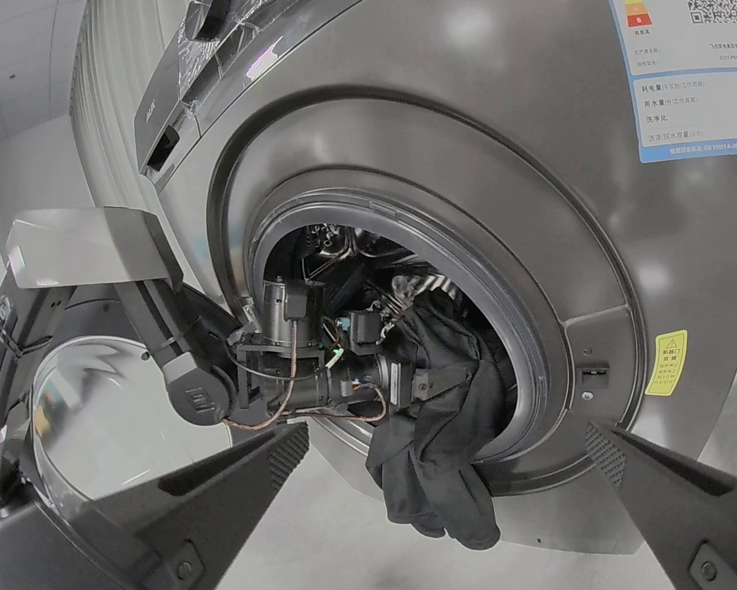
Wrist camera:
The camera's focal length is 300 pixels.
How far away from the viewer does pixel x=543, y=317 sit, in metres? Number only.
Answer: 0.161
Camera-to-pixel x=545, y=161 range, in metres? Number only.
Answer: 0.109
Pixel x=353, y=66 and pixel x=365, y=519: which is further from the camera?
Answer: pixel x=365, y=519
i need the depth for pixel x=629, y=296
I need it in metres. Number only.
Answer: 0.116
Need depth of pixel x=530, y=232 from the camera. I need it in metres. Number only.
Answer: 0.137
